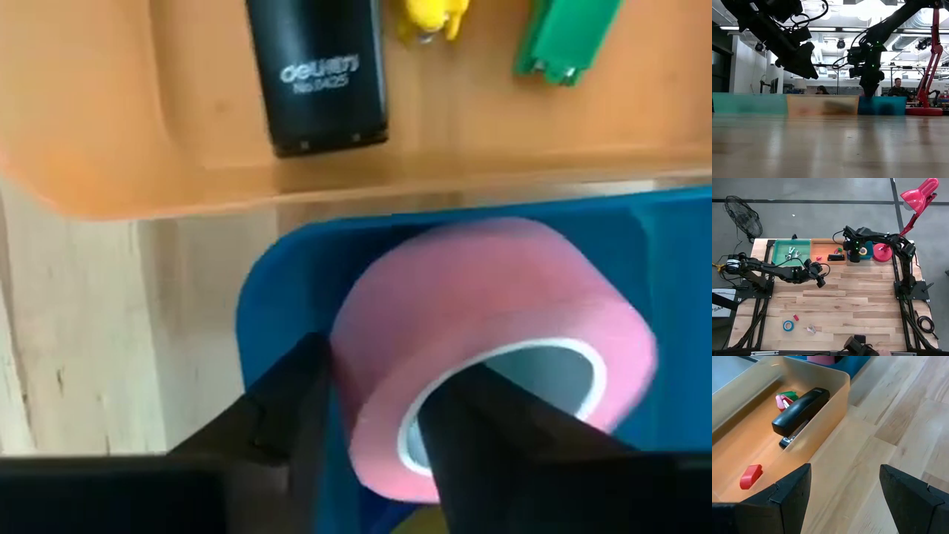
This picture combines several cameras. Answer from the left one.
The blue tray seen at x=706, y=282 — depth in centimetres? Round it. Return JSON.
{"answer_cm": 14}
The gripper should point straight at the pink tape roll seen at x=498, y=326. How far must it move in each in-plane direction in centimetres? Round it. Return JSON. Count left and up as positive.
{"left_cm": -2, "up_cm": 2}
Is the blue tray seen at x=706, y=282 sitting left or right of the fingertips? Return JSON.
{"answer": "right"}
